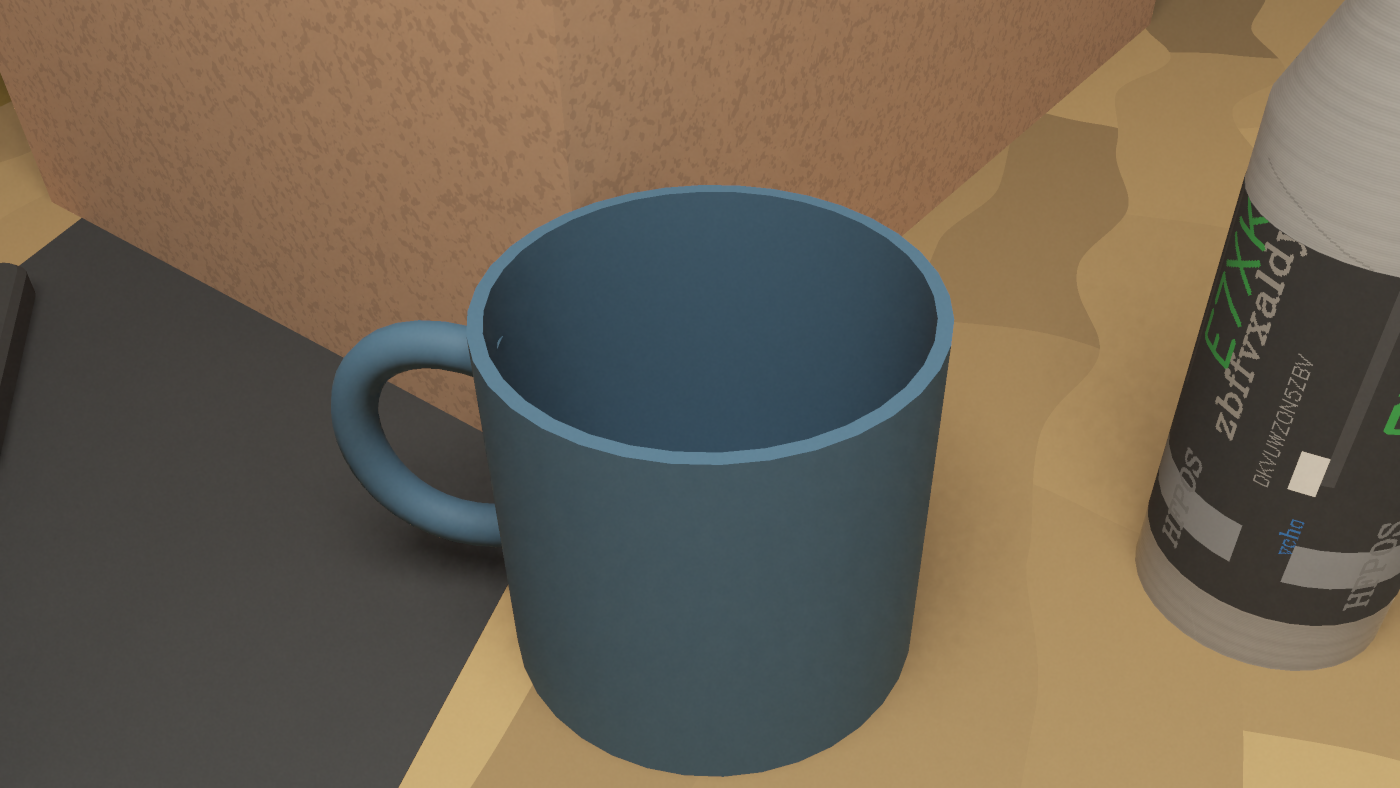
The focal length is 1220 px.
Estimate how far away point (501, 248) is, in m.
0.285
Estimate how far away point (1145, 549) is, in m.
0.284
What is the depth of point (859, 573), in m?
0.224
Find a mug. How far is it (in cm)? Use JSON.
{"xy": [691, 550], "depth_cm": 20.8}
